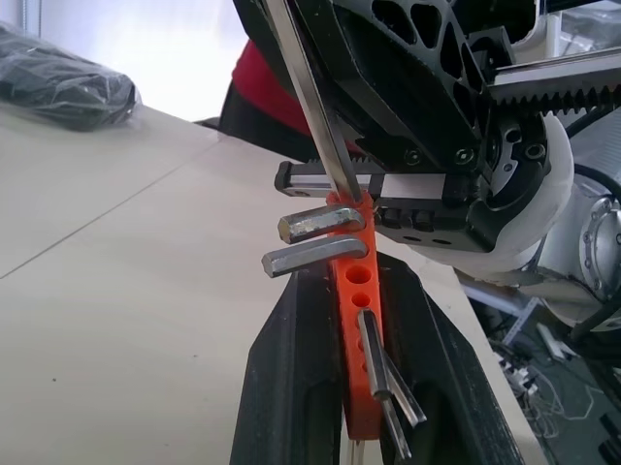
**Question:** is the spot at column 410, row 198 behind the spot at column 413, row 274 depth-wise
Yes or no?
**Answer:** yes

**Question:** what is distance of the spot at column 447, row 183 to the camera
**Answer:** 0.102 metres

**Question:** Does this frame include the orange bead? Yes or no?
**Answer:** no

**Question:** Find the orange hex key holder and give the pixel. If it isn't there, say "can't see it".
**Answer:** column 357, row 329

